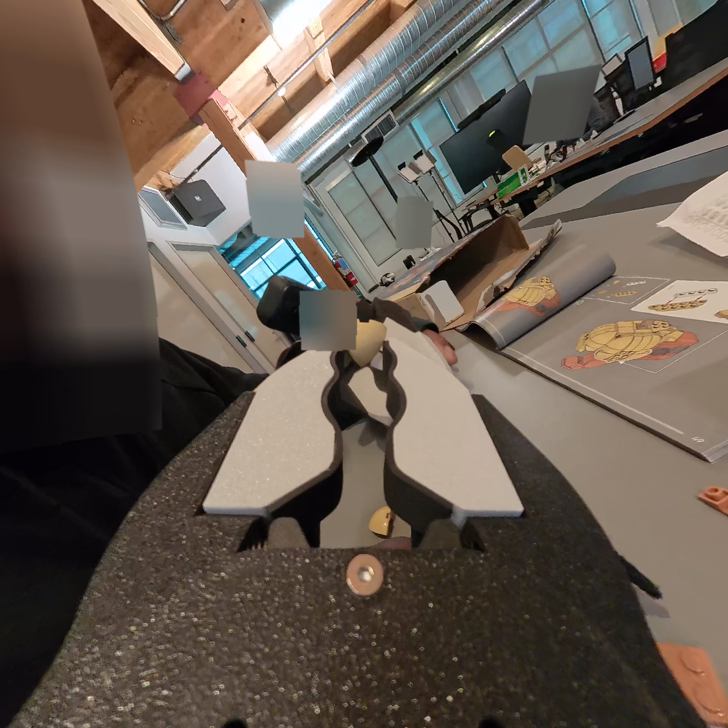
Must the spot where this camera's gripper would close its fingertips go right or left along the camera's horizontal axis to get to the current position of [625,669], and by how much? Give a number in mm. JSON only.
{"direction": "right", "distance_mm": 35}

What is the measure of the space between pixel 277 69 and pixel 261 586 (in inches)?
204.41

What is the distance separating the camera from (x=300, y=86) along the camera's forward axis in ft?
13.86

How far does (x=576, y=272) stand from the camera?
0.29 meters

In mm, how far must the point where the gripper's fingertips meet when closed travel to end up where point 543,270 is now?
264

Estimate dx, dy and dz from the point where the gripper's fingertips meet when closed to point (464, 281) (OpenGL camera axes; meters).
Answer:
(0.206, 0.160, -0.484)

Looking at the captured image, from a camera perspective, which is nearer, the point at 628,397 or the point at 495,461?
the point at 495,461

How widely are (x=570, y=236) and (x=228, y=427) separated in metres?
0.57

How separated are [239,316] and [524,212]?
3.87m

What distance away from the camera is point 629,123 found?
2.04 meters

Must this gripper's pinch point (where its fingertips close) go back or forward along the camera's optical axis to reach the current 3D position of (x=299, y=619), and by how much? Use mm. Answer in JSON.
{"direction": "back", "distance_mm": 99}

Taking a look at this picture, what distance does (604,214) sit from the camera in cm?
46.1

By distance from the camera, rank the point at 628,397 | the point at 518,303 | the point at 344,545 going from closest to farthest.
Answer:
the point at 628,397 → the point at 344,545 → the point at 518,303

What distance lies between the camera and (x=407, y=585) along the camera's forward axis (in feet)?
0.16

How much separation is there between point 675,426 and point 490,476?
0.473 ft

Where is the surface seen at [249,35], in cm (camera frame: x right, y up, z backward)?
(-93.8, 269.4, -250.7)

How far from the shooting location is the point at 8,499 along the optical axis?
18.6 cm

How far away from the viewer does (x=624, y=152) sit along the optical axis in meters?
1.92

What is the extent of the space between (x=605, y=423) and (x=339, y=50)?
18.877 ft

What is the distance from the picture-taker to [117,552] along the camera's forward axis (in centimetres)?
5.5

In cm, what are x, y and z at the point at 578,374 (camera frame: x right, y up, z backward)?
(15.2, -0.7, -21.7)

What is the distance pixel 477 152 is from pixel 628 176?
5.23m

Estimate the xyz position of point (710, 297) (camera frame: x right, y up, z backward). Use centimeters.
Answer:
(22.8, 4.4, -20.1)

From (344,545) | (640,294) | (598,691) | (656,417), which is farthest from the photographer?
(640,294)

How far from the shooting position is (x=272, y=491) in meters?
0.07

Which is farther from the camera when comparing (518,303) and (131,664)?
(518,303)

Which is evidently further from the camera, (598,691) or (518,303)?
(518,303)
